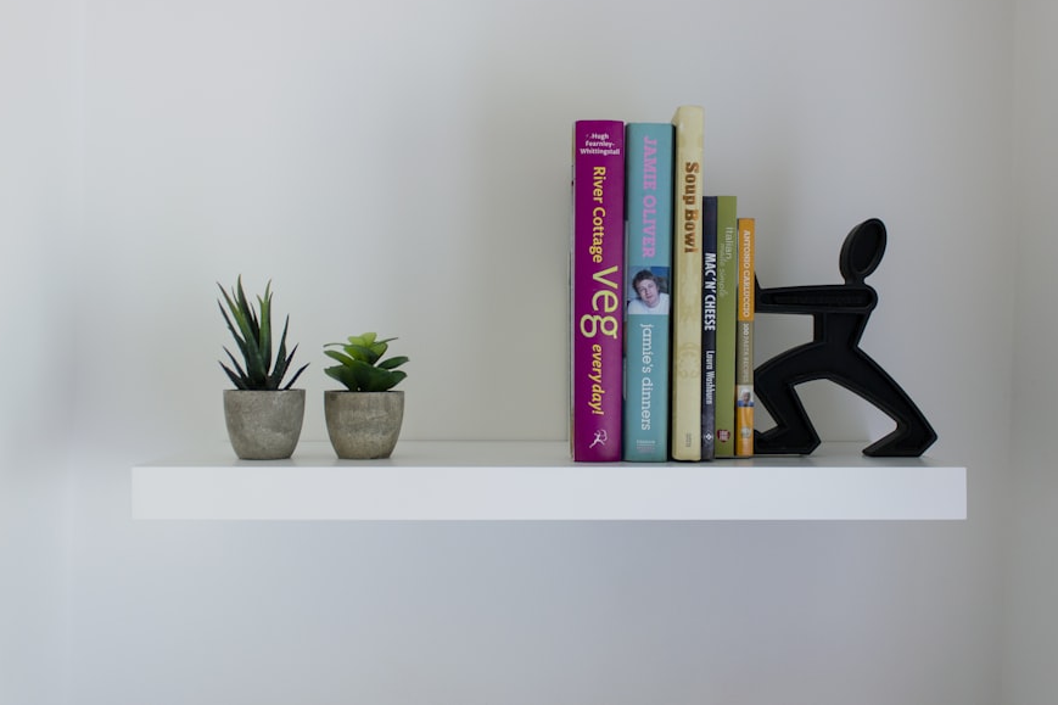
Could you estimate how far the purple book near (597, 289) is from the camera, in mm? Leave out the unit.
1061
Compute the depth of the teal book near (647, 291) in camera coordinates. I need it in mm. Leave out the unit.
1061
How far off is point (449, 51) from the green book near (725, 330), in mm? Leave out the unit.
357
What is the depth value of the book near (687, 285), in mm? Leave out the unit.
1065
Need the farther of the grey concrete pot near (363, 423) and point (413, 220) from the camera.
point (413, 220)
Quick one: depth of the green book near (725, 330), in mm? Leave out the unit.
1096
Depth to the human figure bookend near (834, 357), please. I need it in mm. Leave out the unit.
1119
